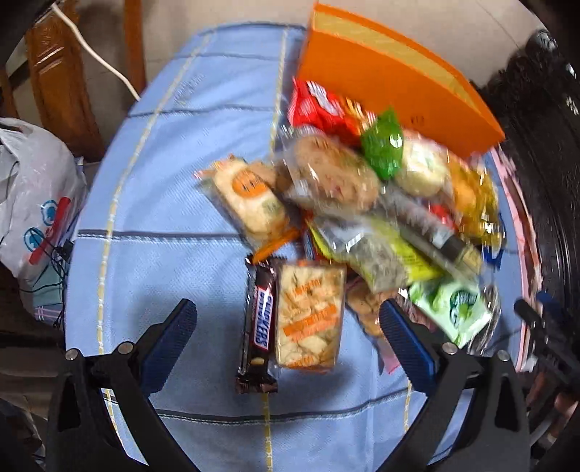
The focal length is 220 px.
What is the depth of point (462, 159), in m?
0.263
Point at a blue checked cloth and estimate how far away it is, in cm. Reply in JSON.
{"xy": [154, 244], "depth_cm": 16.7}
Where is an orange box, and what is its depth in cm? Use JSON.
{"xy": [357, 58], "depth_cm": 16.5}
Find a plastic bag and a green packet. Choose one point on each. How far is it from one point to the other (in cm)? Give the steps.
Plastic bag: at (333, 180), depth ≈ 13.6 cm
Green packet: at (456, 305), depth ≈ 15.3 cm
Offset across the image ≈ 15.7 cm
Depth offset = 15.3 - 13.6 = 1.7 cm
Straight-line distance = √(offset across the image² + depth offset²) = √(15.7² + 1.7²) = 15.8 cm
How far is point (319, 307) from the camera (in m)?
0.142
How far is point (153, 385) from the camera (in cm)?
5.9
